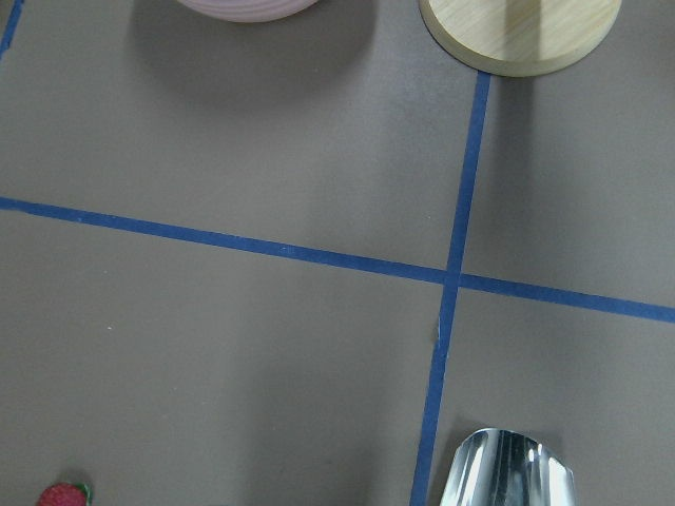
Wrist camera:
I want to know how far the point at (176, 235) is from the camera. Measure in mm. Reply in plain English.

The distance from the camera to the point at (176, 235) is 373 mm.

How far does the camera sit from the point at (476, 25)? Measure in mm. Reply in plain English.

The distance from the camera to the point at (476, 25) is 364 mm.

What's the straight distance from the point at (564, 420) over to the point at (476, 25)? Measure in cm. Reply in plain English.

Taking depth into account, the point at (564, 420) and the point at (476, 25) are 28.8 cm apart.

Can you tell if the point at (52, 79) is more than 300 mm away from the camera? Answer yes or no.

Yes.

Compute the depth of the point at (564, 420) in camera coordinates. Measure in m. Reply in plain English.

Along the camera's viewing axis, the point at (564, 420) is 0.324 m out.

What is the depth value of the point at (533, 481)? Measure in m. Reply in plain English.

Seen from the camera, the point at (533, 481) lies at a depth of 0.308 m.

